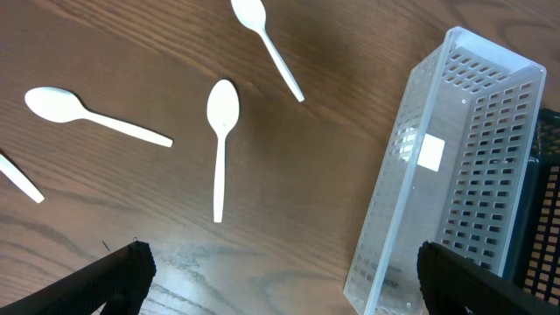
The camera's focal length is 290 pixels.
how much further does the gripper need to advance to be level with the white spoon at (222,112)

26.2 centimetres.

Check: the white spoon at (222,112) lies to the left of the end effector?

Yes.

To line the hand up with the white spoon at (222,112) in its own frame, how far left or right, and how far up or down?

7.2 centimetres to the left, 3.0 centimetres down.

